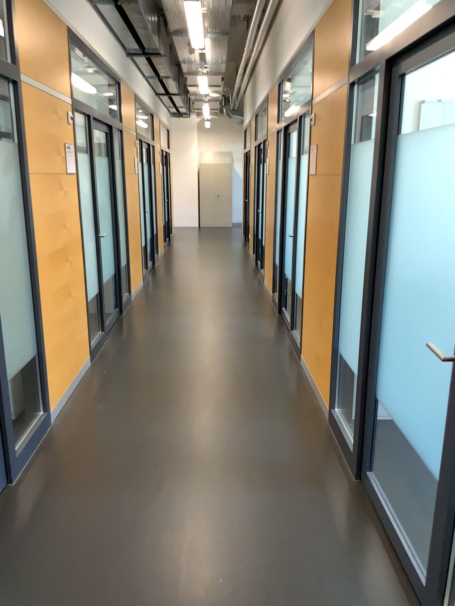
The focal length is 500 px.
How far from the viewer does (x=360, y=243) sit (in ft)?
8.87

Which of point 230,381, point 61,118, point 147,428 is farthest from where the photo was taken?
point 230,381

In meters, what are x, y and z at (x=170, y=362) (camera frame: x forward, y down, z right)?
(4.23, 0.55, -0.47)

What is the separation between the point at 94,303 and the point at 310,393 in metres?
2.07

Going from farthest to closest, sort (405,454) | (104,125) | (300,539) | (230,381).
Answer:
(104,125) > (230,381) > (405,454) > (300,539)

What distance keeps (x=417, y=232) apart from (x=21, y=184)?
2110mm

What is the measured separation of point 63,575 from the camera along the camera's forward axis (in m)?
2.00

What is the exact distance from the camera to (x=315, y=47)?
3.53 meters

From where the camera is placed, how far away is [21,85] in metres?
2.80

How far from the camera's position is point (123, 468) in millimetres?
2736

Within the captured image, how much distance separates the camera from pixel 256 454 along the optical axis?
2.88 m

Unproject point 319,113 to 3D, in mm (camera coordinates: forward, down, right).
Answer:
(3350, -1217, 621)

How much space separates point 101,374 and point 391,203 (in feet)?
8.75

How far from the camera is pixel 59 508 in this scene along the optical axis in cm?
240

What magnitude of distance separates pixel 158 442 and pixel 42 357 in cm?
86

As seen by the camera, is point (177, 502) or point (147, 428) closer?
point (177, 502)

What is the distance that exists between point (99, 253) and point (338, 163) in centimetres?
258

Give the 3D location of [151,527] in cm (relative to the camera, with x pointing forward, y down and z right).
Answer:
(228, 105, -34)

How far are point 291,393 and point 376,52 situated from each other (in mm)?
2343

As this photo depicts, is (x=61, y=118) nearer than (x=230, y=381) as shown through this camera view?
Yes

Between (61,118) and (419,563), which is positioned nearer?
(419,563)

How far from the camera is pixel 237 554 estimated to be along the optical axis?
6.97ft

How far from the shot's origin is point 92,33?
14.3 feet
